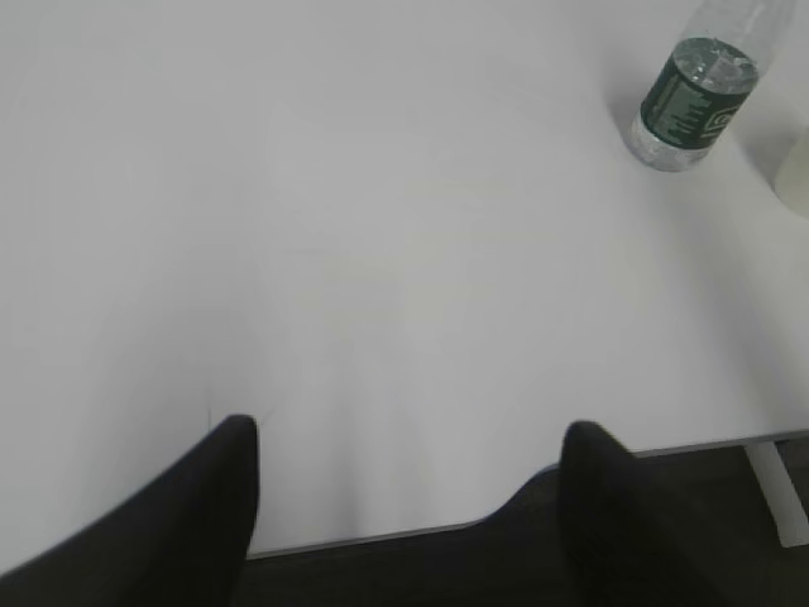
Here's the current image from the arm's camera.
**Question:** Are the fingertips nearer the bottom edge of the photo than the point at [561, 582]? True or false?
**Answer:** False

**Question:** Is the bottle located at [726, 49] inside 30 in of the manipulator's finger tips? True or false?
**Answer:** True

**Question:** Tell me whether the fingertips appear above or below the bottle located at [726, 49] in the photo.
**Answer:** Below

